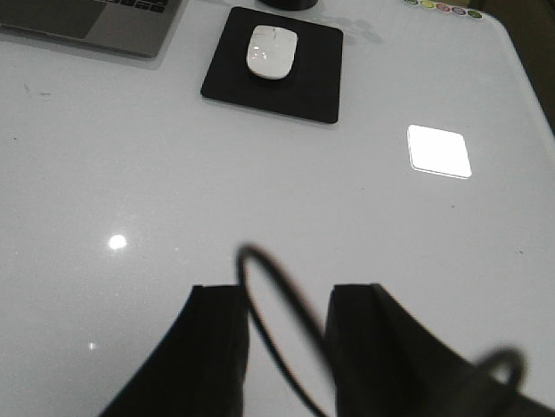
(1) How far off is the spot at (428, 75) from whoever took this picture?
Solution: Maybe 60.5 cm.
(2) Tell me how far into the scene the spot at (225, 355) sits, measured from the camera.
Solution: 8.2 cm or so.
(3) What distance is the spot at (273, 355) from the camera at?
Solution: Depth: 33.9 cm.
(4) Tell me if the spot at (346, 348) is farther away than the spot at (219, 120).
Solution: no
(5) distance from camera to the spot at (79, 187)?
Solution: 40.2 cm or so.
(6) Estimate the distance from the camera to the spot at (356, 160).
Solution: About 48.2 cm from the camera.
